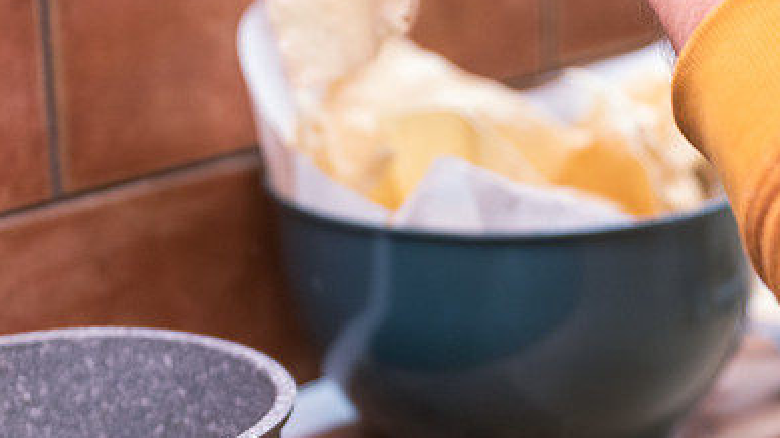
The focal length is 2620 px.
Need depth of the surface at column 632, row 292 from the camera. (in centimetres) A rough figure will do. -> 130 cm
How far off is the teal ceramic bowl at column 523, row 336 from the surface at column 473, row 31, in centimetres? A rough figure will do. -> 33 cm
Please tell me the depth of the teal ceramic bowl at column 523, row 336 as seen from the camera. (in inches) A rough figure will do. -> 51 in
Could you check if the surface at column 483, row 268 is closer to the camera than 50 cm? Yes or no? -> no
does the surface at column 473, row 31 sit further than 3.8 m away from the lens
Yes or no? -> no
